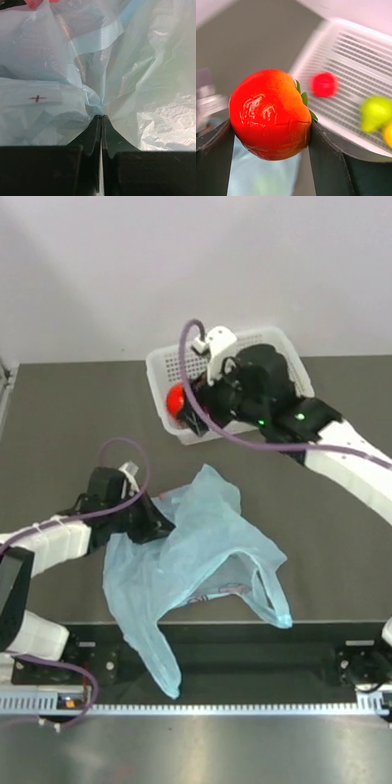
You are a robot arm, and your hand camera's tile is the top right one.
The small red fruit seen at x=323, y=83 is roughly 6.8 cm across.
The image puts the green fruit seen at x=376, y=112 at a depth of 35.9 cm.
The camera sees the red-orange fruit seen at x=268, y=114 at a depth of 10.7 cm.
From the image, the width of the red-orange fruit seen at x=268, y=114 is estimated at 5.7 cm.
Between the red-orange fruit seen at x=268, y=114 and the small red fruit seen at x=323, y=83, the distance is 31.3 cm.
